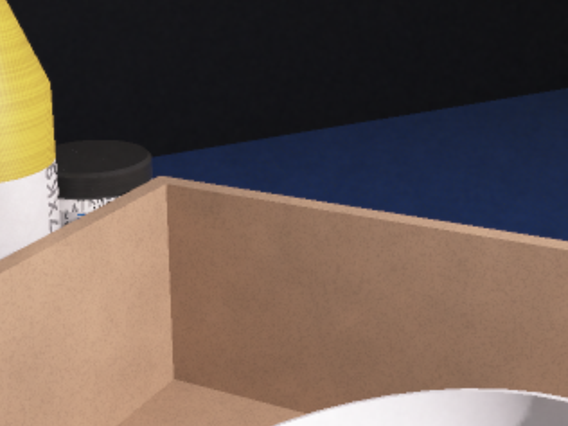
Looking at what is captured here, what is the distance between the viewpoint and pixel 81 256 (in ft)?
1.729

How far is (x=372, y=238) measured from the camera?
0.542 m

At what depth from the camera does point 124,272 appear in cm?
56.4

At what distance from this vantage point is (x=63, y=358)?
0.527 m

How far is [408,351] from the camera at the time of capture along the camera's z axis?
1.813 feet

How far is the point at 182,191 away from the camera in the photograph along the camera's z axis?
584 mm

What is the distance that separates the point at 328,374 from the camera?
22.79 inches

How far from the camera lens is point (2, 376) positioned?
486mm

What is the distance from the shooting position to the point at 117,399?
1.893ft
